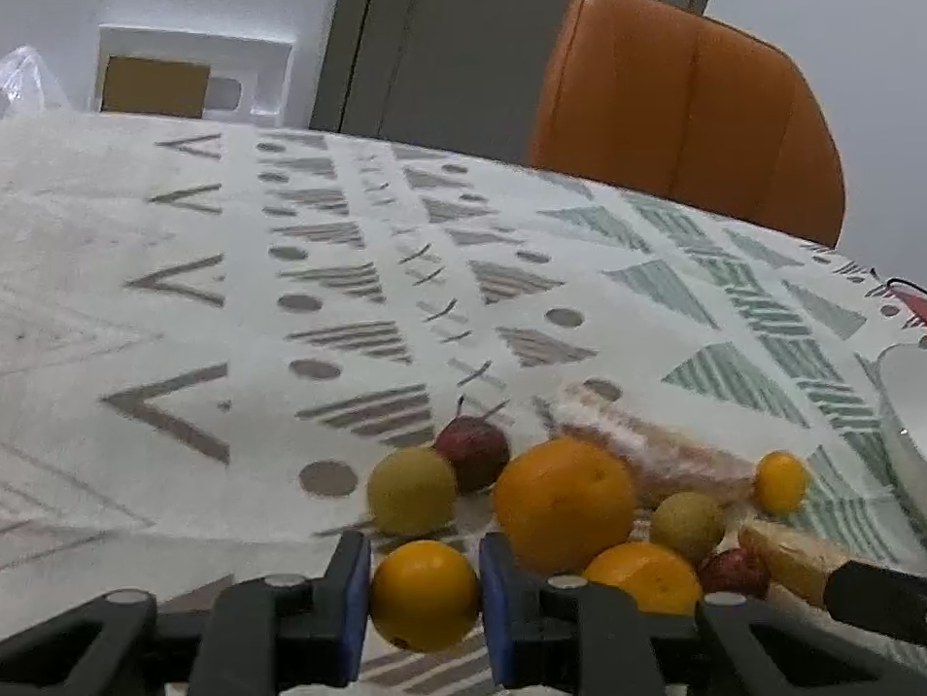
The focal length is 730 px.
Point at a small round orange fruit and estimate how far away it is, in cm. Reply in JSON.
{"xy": [423, 587], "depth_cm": 12.5}
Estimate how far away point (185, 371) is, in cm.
23.2
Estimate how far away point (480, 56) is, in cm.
152.7
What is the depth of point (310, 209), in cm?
36.1
